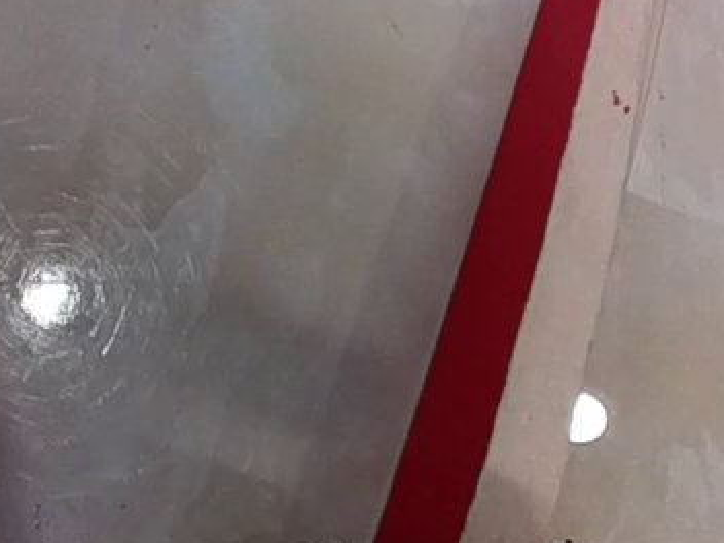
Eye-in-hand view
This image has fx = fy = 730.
which nearer the spot at (387, 5) vs the spot at (179, 87)	spot at (179, 87)
distance from camera to the spot at (75, 110) (millimeters)	95
distance camera to the spot at (233, 29) (millimeters)	110
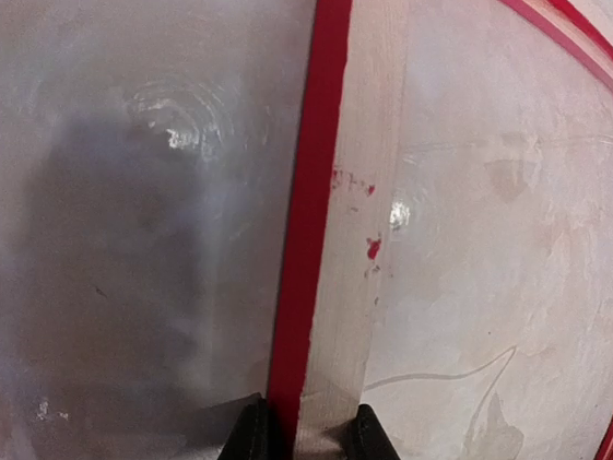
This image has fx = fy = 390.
which nearer the spot at (567, 374) vs the spot at (417, 10)	spot at (417, 10)
distance from camera to the spot at (523, 378) (millimeters)	148
distance camera to the spot at (198, 234) (millimeters)	85
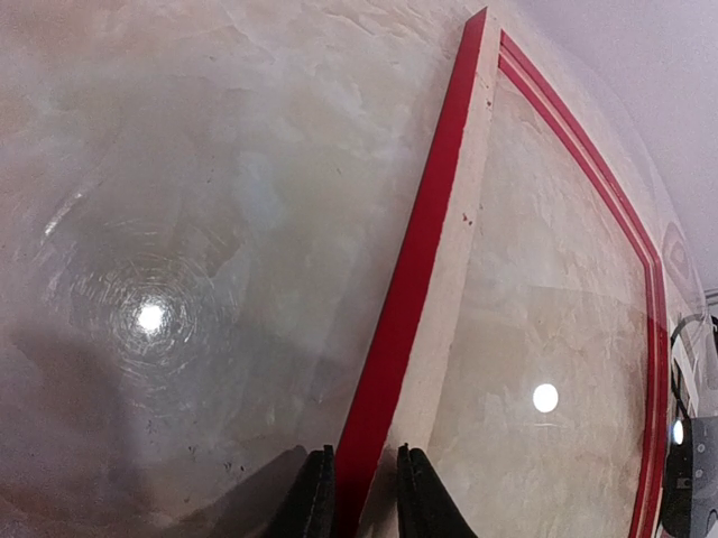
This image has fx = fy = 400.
which nearer the spot at (417, 463) vs the spot at (533, 207)	spot at (417, 463)
distance from camera to the spot at (490, 65) (millimeters)	189
distance camera to the spot at (251, 62) (millimeters)	122
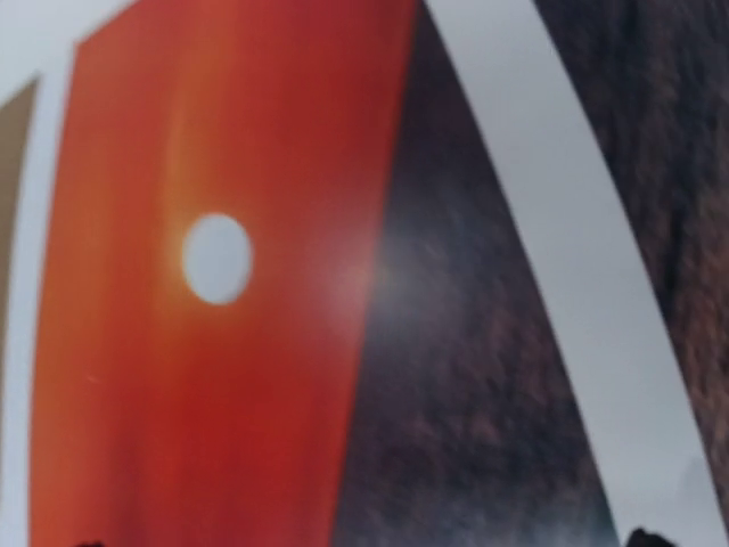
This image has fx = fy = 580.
which nearer the spot at (686, 26) vs the spot at (245, 70)	spot at (686, 26)
distance from camera to the spot at (466, 128) (millimeters)	145
distance camera to the spot at (211, 361) (millimeters)	173
